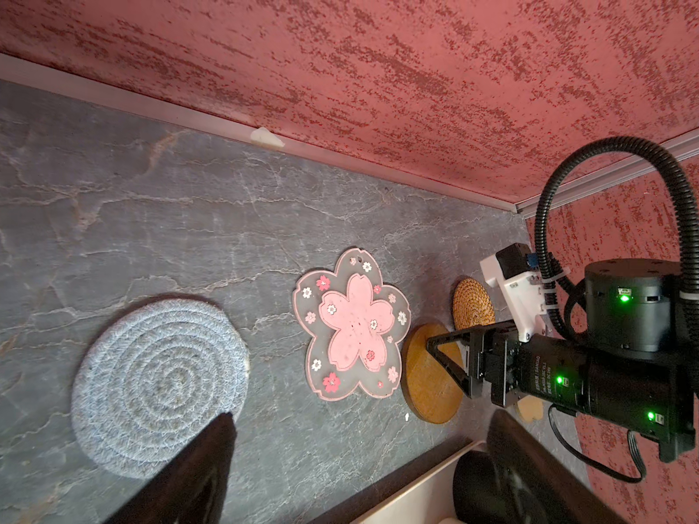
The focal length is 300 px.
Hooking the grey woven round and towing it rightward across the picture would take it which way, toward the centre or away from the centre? toward the centre
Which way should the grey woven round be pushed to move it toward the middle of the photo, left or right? right
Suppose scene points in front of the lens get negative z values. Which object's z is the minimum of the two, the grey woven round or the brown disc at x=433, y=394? the brown disc
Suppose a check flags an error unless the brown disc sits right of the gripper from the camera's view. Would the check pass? yes
